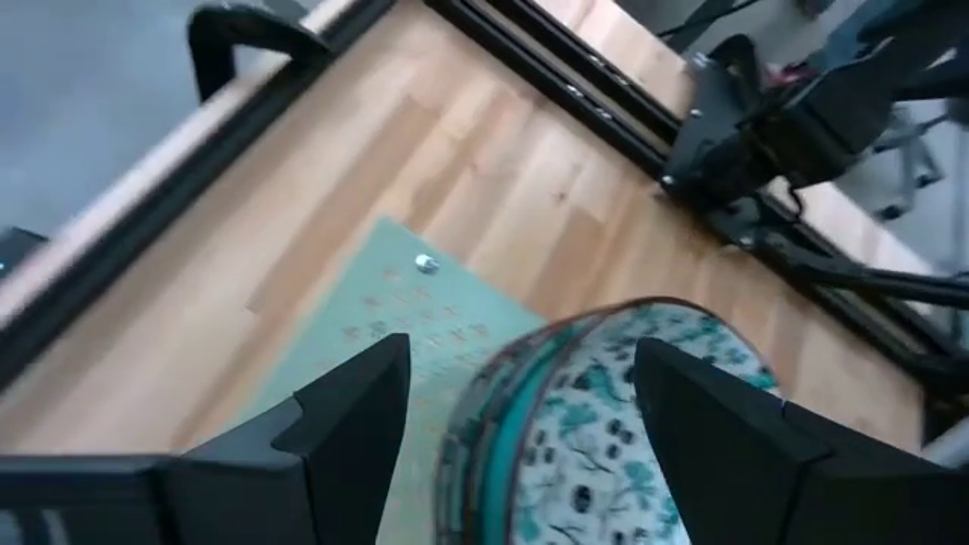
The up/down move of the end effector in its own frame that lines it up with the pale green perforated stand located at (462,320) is 38 mm down.
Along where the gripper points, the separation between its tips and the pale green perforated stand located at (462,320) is 105 mm.
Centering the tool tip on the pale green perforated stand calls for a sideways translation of 22 mm to the left.
